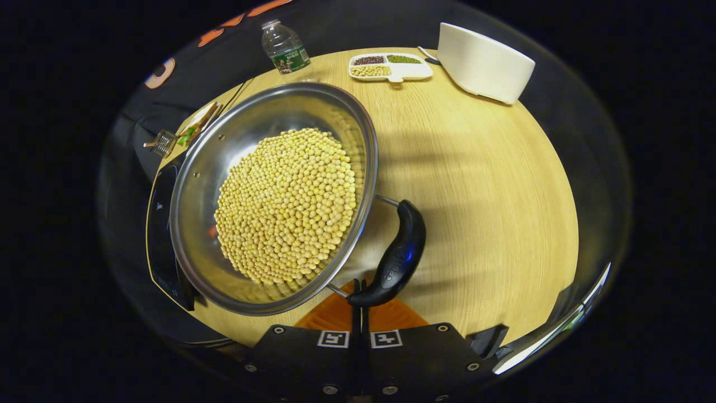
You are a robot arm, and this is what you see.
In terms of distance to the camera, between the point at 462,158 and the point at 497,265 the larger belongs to the point at 462,158.
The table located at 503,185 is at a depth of 6.3 inches.
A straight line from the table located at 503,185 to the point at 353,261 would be 7.8 inches long.
